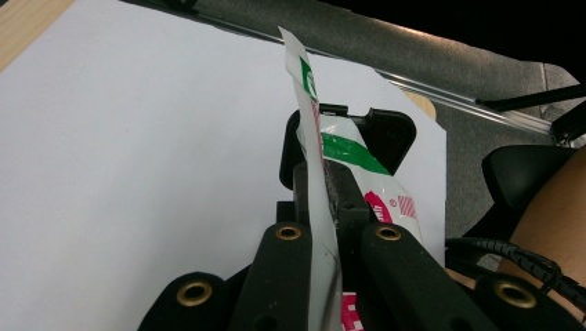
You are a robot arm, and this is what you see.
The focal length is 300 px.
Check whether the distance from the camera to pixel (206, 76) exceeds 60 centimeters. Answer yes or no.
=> No
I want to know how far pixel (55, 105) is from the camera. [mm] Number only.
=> 317
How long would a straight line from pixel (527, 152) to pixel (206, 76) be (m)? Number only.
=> 0.398
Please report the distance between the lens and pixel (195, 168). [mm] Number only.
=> 303
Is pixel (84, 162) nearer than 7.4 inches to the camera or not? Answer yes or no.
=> No
